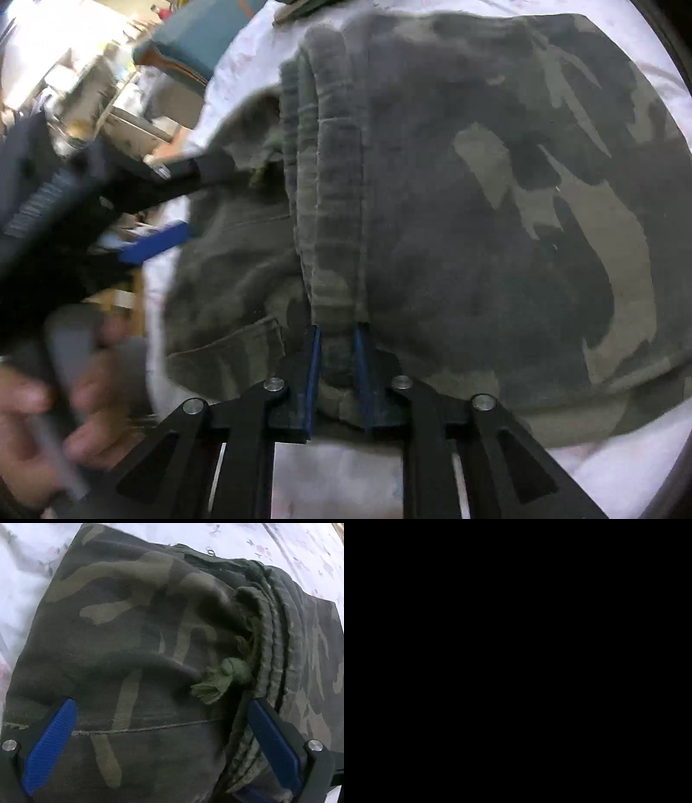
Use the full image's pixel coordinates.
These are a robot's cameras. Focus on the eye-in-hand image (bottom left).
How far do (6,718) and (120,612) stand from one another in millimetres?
102

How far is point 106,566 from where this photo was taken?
14.0 cm

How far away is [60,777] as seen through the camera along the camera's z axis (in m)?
0.103

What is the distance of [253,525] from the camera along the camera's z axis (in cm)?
33.0

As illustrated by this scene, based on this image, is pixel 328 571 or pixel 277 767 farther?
pixel 328 571

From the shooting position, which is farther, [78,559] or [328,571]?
[328,571]

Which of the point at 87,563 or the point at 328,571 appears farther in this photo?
the point at 328,571

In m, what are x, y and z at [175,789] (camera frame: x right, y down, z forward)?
(0.003, 0.079, 0.121)

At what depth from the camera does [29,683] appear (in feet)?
0.368

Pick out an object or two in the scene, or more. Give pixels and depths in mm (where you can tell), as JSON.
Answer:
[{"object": "ribbed waistband", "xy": [275, 630]}, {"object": "camouflage pants", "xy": [146, 637], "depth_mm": 139}]

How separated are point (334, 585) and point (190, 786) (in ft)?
1.610

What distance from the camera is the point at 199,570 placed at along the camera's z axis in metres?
0.160

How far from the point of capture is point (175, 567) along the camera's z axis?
150mm

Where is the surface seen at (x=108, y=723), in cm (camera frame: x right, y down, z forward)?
(-3.5, 3.5, 11.8)

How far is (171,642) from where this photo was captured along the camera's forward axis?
0.476 feet

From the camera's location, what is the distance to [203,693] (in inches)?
5.49

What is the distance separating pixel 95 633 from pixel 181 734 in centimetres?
8.1

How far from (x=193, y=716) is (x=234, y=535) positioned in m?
0.295
